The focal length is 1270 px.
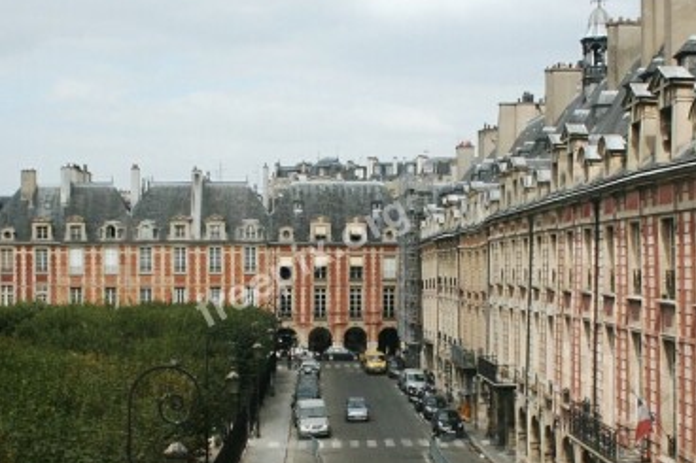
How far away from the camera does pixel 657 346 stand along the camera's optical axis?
27141 millimetres

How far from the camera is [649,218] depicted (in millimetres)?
27878

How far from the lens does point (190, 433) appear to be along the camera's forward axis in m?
35.2

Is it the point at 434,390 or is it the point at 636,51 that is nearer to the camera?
the point at 636,51

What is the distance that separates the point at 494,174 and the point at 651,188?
104 ft

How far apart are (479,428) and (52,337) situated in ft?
63.8

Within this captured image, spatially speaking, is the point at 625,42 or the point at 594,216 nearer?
the point at 594,216

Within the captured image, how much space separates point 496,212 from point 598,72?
6.65m

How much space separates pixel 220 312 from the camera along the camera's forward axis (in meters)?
67.7

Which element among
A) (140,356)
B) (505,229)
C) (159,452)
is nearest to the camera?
(159,452)

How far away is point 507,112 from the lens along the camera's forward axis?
63.6 meters

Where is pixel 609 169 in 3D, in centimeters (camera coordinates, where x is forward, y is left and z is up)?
(3173, -651, 154)

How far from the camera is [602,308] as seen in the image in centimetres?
3219

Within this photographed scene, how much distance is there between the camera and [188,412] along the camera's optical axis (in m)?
34.6

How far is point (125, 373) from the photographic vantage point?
33283 millimetres

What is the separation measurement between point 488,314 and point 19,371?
26.1 m

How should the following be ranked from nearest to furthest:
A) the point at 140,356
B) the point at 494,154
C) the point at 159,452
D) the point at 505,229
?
the point at 159,452 < the point at 140,356 < the point at 505,229 < the point at 494,154

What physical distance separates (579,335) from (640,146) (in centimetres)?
771

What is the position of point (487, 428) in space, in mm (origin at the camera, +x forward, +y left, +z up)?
(55139, -6095, -8616)

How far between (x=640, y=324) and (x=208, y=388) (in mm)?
15165

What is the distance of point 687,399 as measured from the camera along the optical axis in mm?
24947

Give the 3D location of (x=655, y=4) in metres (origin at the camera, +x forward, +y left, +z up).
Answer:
(36.67, -8.74, 6.43)

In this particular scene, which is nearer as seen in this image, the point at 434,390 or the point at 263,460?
the point at 263,460
